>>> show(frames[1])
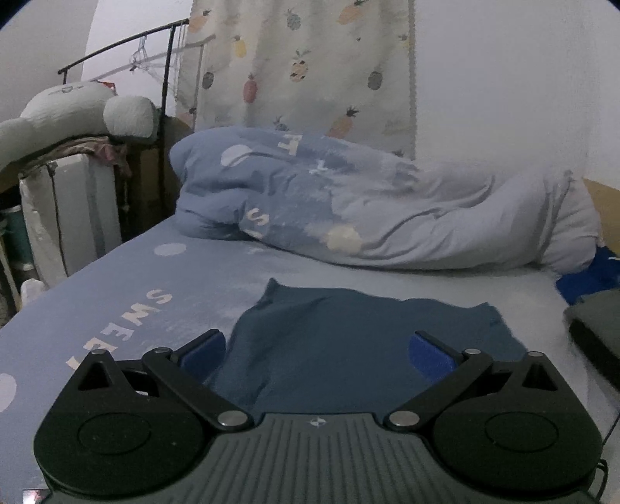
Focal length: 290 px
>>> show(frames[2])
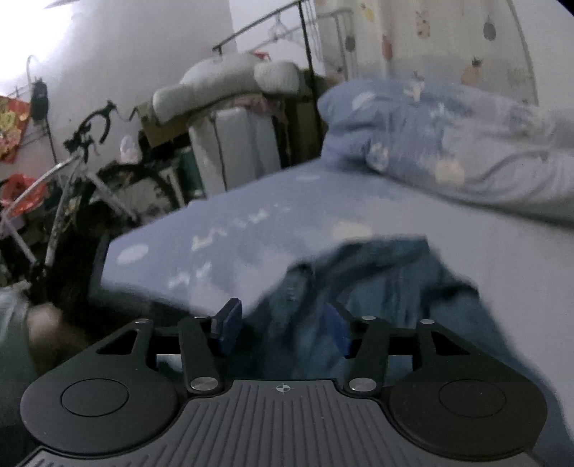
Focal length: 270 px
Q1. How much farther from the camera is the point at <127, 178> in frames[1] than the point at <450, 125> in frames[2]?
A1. 15.4 inches.

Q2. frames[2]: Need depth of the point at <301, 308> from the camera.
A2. 12.5 inches.

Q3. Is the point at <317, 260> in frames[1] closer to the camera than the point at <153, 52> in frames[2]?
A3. Yes.

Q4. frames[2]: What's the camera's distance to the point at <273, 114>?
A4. 46.6 inches.

